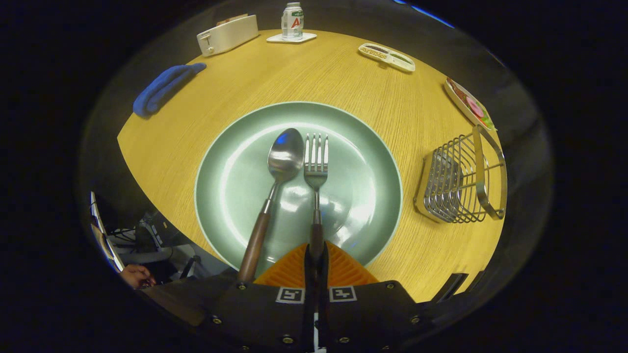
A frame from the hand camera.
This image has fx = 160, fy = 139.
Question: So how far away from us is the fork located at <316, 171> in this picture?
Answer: 16.5 centimeters

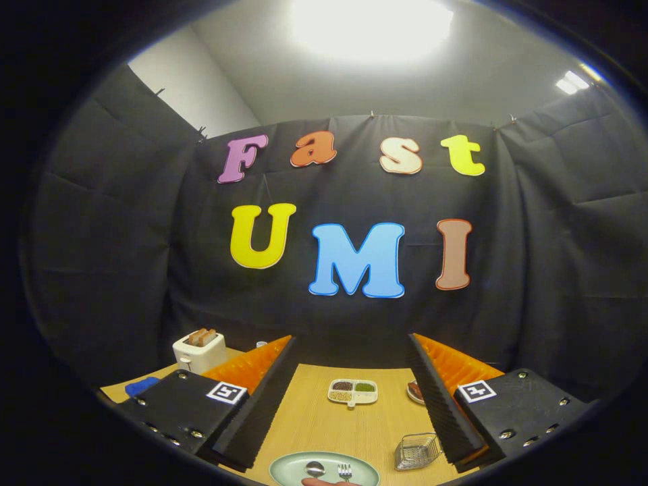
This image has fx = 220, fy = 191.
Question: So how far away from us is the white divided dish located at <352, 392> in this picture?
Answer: 50.7 centimeters

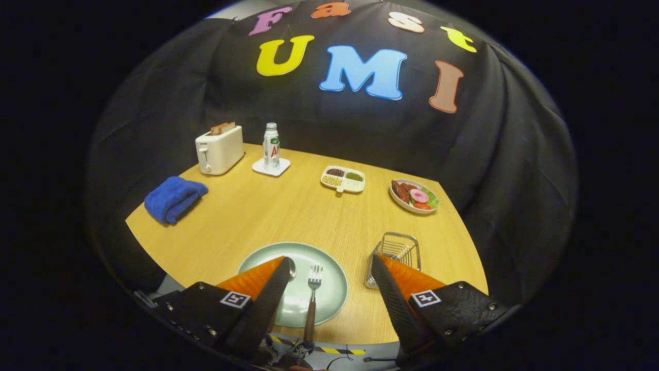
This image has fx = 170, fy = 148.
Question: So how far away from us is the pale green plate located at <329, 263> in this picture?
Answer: 30.7 centimeters

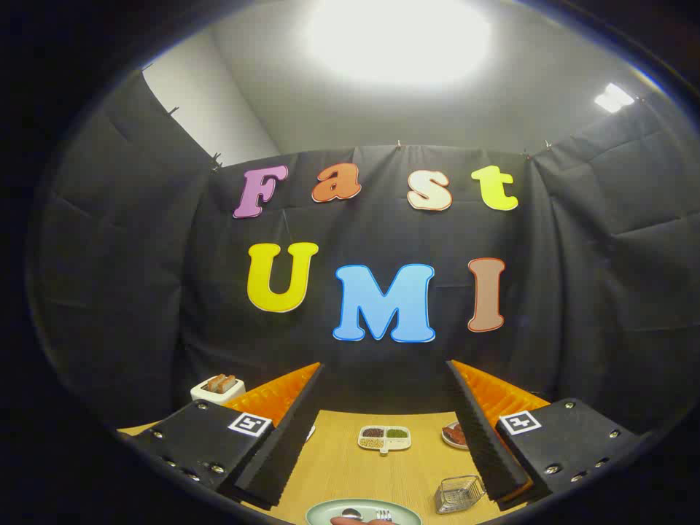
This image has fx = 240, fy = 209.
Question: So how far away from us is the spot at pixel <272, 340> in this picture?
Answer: 81.2 centimeters

